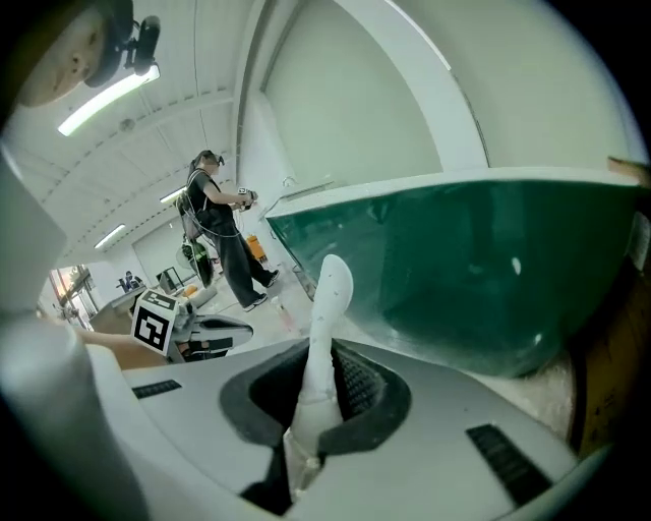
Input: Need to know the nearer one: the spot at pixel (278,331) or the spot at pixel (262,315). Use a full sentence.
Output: Weighing the spot at pixel (278,331) against the spot at pixel (262,315) for camera distance, the nearer is the spot at pixel (278,331).
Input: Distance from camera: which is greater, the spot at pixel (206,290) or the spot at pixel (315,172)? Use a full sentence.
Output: Ranking the spot at pixel (206,290) and the spot at pixel (315,172) by depth, the farther comes out as the spot at pixel (206,290).
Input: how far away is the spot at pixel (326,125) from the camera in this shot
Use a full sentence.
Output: The z-distance from the camera to the spot at pixel (326,125) is 1.059 metres.
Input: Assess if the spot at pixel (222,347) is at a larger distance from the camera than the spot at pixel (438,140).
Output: No
